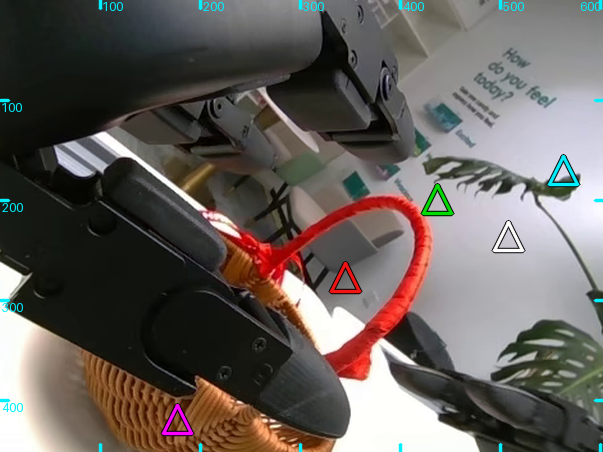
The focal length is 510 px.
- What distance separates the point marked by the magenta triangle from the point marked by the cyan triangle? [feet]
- 9.5 feet
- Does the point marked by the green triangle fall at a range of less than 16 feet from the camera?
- Yes
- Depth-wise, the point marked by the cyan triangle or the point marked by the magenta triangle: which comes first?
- The point marked by the magenta triangle
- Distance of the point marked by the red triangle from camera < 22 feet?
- Yes
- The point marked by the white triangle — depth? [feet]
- 9.0 feet
